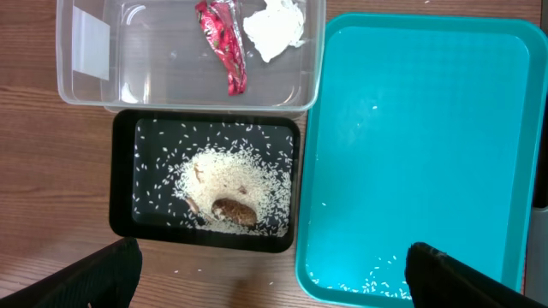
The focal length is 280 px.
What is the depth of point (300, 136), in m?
0.386
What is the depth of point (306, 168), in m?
0.402
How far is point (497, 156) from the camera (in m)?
0.381
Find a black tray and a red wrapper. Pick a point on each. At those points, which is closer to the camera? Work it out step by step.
Black tray: at (139, 222), depth ~ 43.6 cm
Red wrapper: at (217, 14), depth ~ 38.0 cm
Depths: 38.0 < 43.6
Closer to the camera: red wrapper
